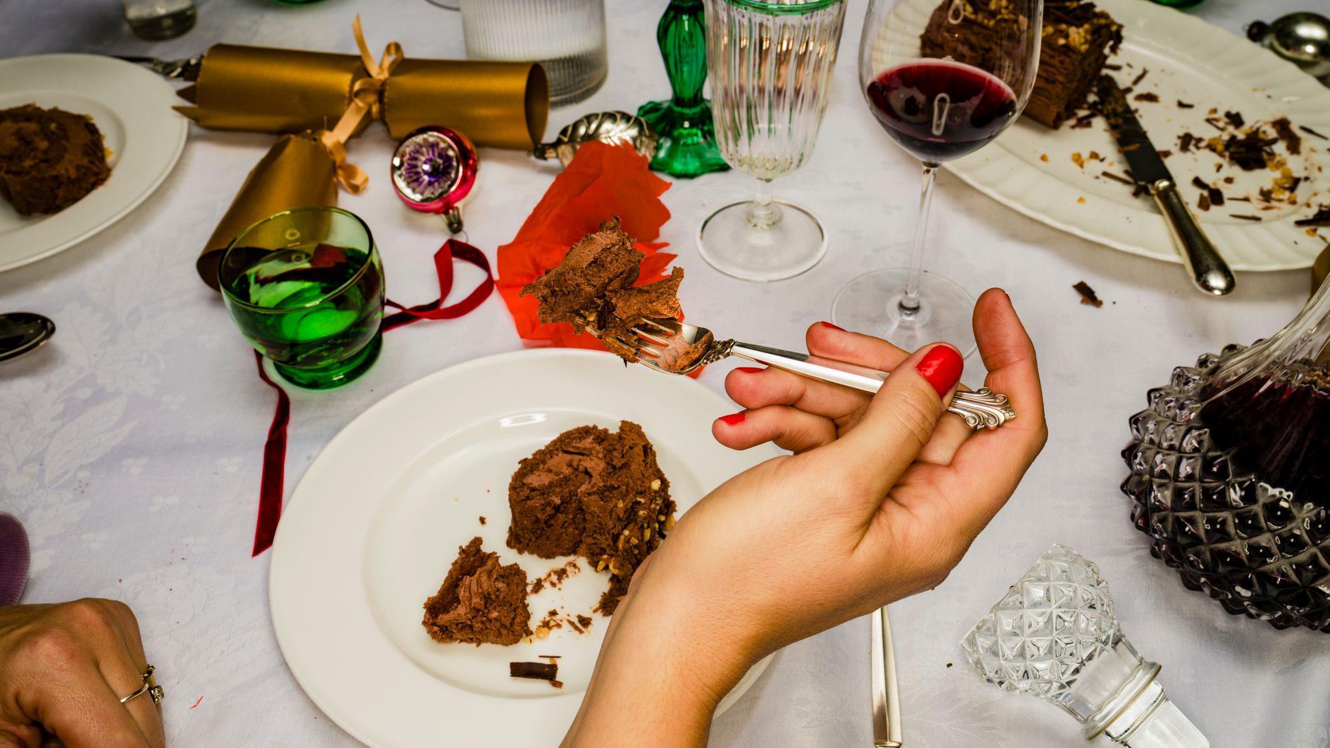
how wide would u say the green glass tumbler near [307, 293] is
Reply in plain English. The real-world width of the green glass tumbler near [307, 293] is close to 73 millimetres.
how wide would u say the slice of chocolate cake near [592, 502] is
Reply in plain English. The real-world width of the slice of chocolate cake near [592, 502] is close to 69 millimetres.
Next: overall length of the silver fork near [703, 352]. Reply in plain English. The estimated length of the silver fork near [703, 352] is 172 millimetres.
